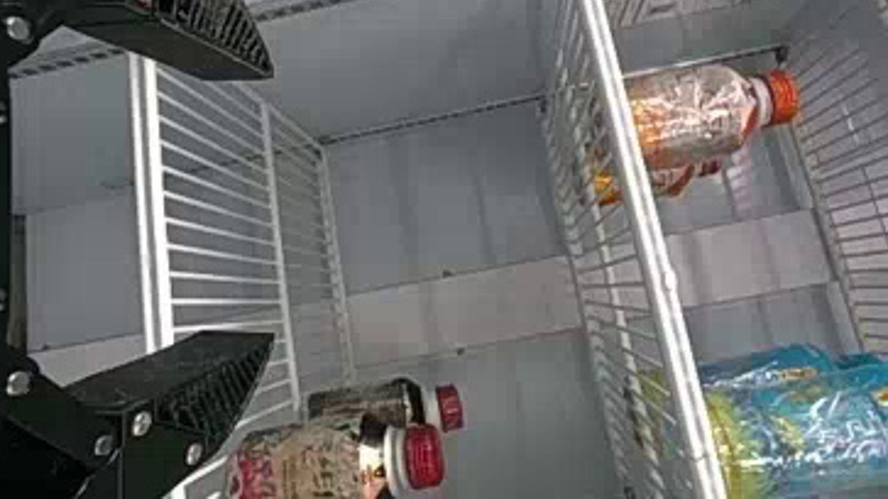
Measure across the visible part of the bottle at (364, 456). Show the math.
True size: about 13.2 cm
Edge pixels: (233, 456), (441, 456)
Size in the image = 441 - 233 = 208 px
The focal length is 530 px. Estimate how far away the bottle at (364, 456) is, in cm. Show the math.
Depth = focal length * true size / size in the image = 530 * 13.2 / 208 = 33.6 cm
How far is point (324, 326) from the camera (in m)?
0.620
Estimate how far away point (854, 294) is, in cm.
56.8
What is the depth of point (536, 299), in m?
0.615
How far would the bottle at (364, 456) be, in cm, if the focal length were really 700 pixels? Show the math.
Depth = focal length * true size / size in the image = 700 * 13.2 / 208 = 44.4 cm
